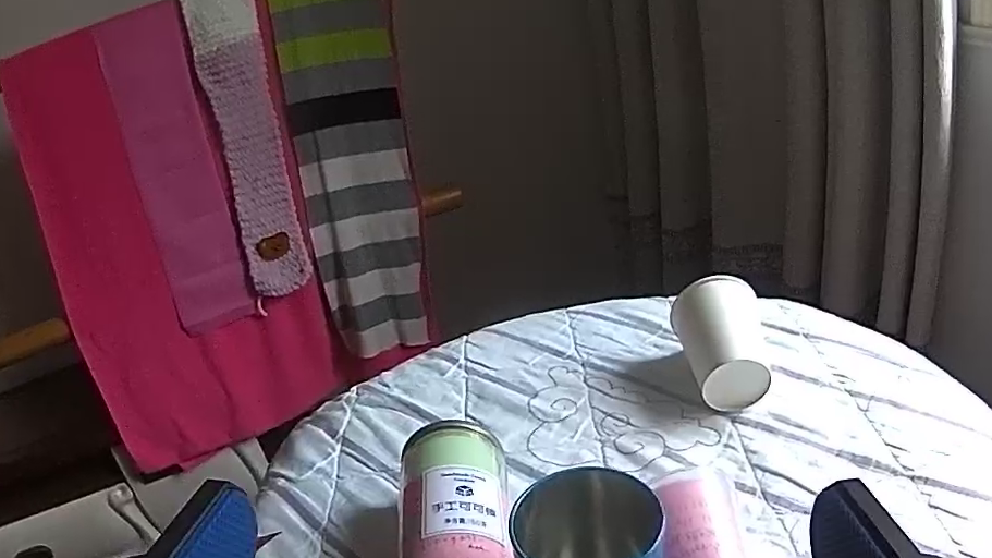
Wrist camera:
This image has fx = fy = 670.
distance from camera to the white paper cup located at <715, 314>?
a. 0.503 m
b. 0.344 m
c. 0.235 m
a
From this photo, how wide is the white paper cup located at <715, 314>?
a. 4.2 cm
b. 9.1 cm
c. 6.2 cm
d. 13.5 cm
c
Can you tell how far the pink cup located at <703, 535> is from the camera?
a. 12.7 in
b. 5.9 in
a
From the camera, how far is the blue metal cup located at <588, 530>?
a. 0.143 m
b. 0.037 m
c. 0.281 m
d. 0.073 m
c
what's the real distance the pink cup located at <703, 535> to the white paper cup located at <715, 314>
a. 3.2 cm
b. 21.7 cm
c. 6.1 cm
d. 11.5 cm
b
